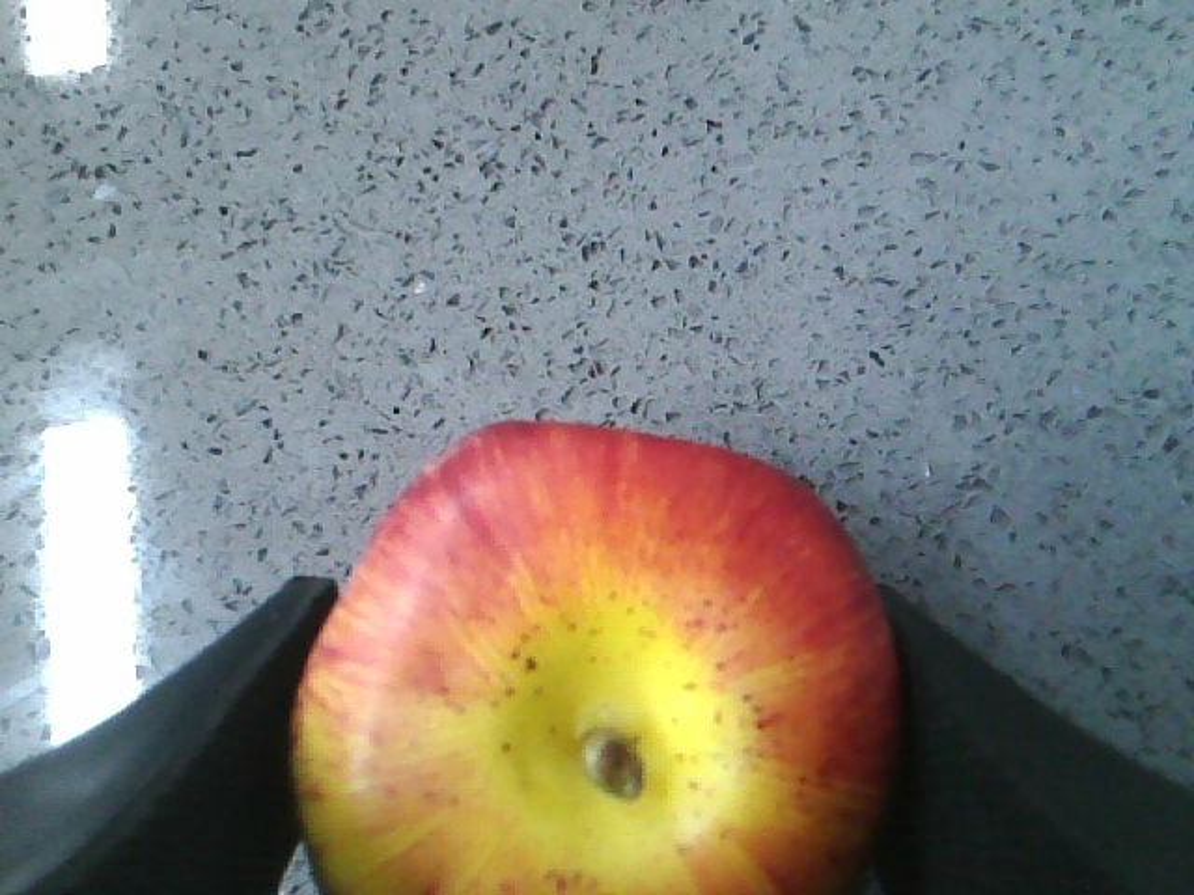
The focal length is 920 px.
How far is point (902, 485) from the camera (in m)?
0.158
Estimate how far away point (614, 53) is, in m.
0.178
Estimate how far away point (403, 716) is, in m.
0.087
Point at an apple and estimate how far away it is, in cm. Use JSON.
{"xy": [603, 670], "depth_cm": 8.9}
